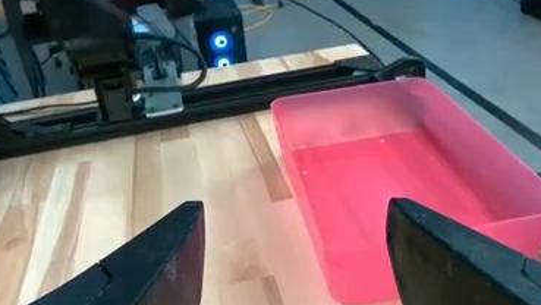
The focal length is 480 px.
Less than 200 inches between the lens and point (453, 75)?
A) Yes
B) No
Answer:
A
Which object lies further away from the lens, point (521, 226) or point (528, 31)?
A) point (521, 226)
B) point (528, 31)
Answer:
B
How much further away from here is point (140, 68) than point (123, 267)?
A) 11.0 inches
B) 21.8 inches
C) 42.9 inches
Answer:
B
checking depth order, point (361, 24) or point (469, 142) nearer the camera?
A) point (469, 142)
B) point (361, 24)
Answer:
A
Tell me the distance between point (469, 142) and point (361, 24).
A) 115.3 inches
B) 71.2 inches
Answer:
A
